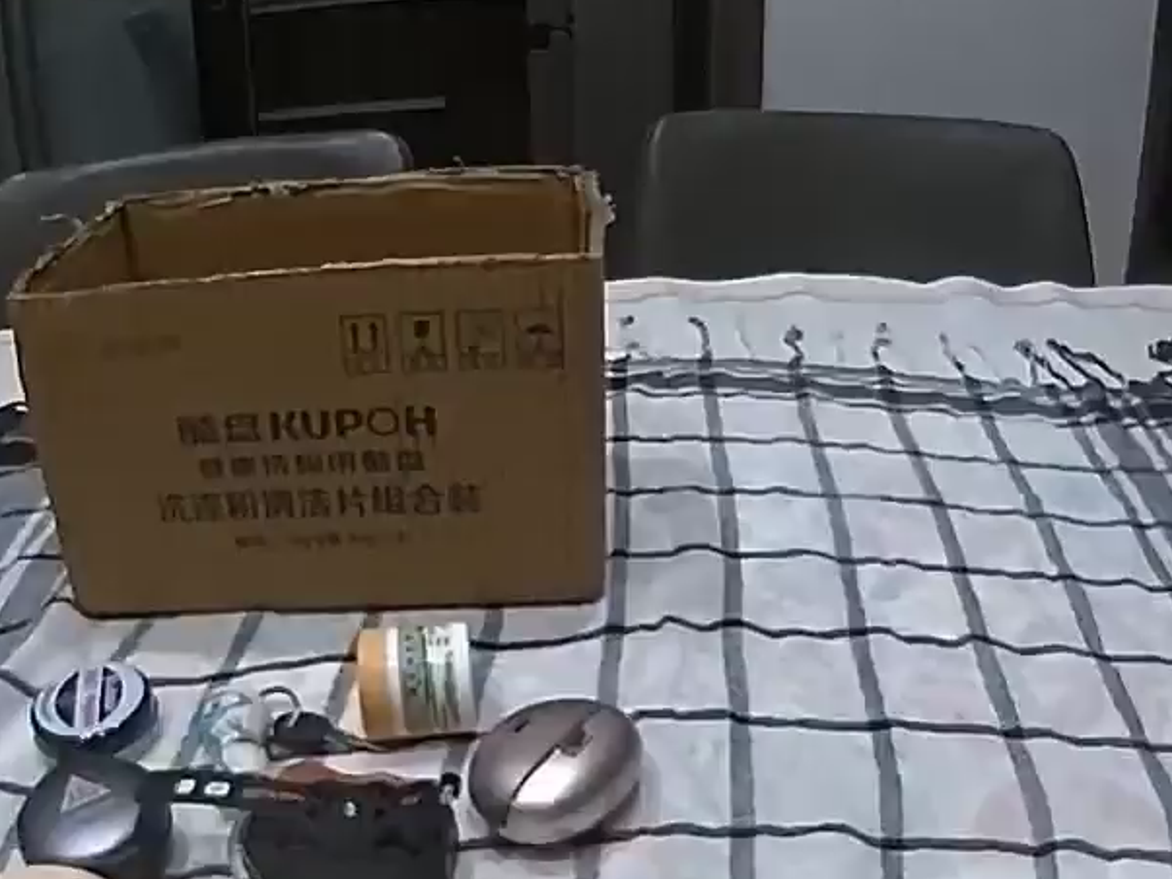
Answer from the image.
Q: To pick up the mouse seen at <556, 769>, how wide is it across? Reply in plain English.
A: Something like 56 millimetres.
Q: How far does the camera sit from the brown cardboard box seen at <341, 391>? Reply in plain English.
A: Somewhere near 429 millimetres.
